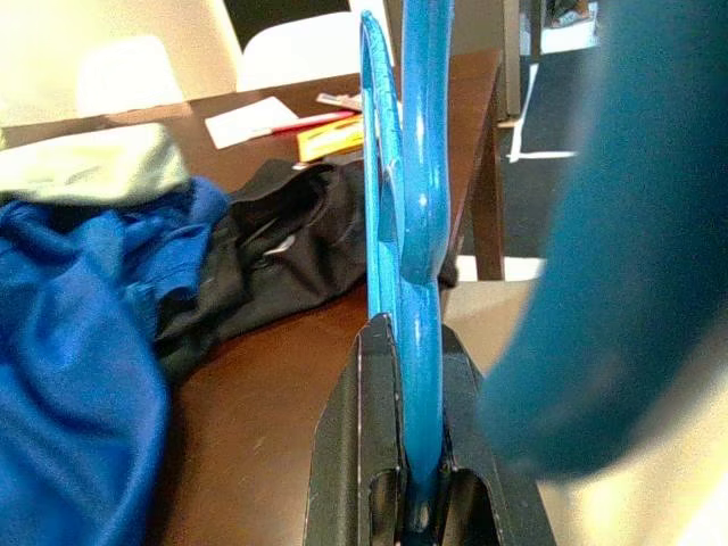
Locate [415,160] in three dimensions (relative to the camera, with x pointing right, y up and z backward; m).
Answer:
(0.007, 0.015, -0.064)

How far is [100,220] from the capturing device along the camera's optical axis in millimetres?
313

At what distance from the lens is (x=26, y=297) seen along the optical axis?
0.256 m

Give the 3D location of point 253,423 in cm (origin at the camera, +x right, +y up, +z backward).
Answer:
(-5.9, -8.3, -24.4)

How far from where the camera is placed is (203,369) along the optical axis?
0.277 metres

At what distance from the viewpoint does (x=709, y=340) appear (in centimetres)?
9.2

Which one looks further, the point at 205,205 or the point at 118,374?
the point at 205,205

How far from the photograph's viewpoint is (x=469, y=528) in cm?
6.4

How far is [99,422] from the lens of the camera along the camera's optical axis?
8.73 inches

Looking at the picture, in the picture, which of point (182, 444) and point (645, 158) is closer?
point (645, 158)

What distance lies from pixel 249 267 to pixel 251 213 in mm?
38

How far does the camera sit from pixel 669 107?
0.169ft

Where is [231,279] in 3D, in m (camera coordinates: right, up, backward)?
(-0.087, -0.008, -0.300)

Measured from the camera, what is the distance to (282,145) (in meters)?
0.562

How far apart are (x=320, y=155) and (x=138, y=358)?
0.318 m

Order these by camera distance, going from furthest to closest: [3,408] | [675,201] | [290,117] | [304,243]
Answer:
[290,117] → [304,243] → [3,408] → [675,201]

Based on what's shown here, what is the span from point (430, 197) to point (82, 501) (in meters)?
0.216

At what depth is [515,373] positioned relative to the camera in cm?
11.5

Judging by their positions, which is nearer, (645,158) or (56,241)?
(645,158)

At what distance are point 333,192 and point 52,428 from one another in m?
0.190

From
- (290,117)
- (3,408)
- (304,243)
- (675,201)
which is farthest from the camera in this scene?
(290,117)

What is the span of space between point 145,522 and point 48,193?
23.0 centimetres
